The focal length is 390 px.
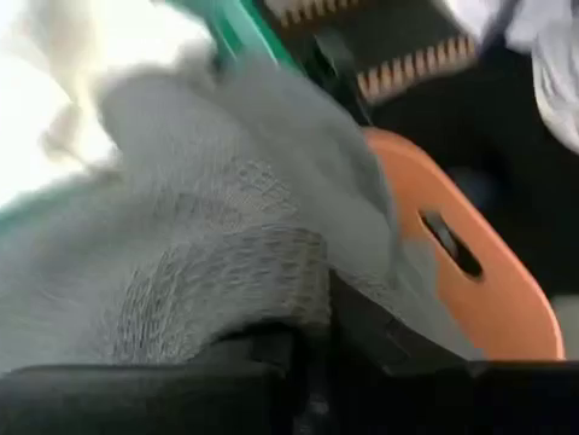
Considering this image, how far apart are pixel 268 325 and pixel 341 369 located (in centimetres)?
1.7

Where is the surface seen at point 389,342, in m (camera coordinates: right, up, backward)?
(0.016, -0.021, -0.066)

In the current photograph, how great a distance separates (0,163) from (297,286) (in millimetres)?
213

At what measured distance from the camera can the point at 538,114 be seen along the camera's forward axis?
29.80 inches

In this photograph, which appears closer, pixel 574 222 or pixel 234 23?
pixel 234 23

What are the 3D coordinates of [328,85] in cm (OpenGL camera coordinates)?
(4.1, 14.2, -42.4)

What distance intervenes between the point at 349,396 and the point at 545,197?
78.7cm

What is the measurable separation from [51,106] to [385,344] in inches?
9.23

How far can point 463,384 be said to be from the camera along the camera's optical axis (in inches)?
1.48

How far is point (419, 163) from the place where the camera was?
0.903 feet

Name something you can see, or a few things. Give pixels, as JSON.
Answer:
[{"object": "grey towel", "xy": [239, 284]}, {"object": "orange basket", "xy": [467, 259]}]

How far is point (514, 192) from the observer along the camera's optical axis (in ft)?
2.43

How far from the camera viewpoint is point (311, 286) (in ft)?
0.28

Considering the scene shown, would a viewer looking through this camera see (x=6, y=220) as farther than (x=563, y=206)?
No

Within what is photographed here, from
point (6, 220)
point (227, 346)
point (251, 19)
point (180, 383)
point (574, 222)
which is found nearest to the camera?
point (180, 383)

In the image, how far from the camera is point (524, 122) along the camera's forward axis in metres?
0.76

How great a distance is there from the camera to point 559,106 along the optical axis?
735 millimetres

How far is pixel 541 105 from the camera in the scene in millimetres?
760
